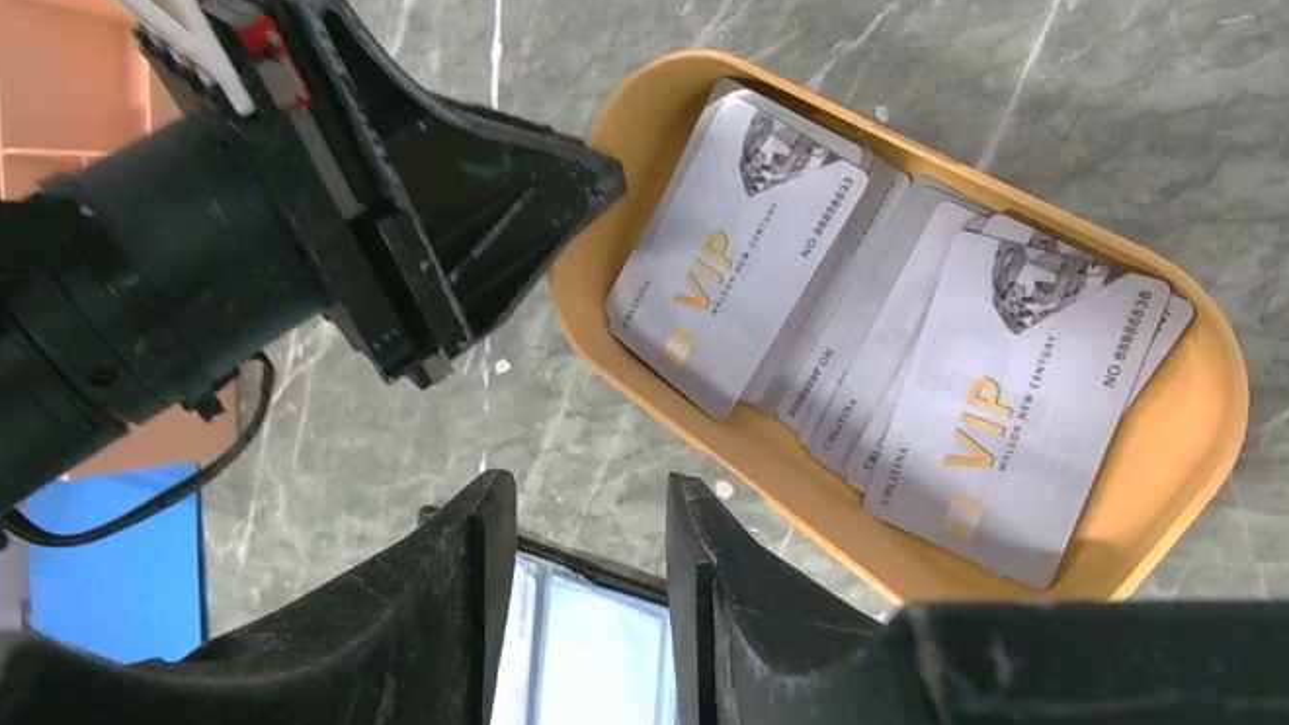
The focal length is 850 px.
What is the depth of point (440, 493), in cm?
38.2
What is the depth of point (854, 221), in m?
0.24
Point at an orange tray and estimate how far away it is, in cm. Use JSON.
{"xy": [1178, 438], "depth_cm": 20.7}
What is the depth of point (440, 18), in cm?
36.0
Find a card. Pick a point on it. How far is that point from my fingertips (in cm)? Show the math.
Where the fingertips would meet: pixel (589, 493), depth: about 14.9 cm
Card: pixel (1041, 321), depth: about 22.1 cm
Forward = object depth - fingertip depth = 22.1 - 14.9 = 7.2 cm
Right of the fingertips: about 11.6 cm
Down from the fingertips: about -3.6 cm
Distance = sqrt(forward^2 + right^2 + down^2) = sqrt(7.2^2 + 11.6^2 + (-3.6)^2) = 14.1 cm
